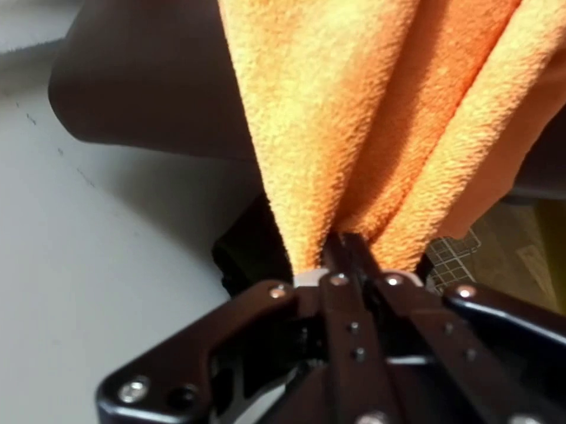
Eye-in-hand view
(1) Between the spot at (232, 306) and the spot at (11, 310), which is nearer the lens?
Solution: spot at (232, 306)
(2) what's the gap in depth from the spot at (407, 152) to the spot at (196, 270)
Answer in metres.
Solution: 0.554
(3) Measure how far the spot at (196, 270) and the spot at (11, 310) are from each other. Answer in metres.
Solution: 0.285
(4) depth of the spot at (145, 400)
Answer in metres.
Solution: 0.081
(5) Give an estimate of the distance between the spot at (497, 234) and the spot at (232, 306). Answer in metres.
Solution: 1.323
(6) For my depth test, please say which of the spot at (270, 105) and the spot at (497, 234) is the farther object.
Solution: spot at (497, 234)
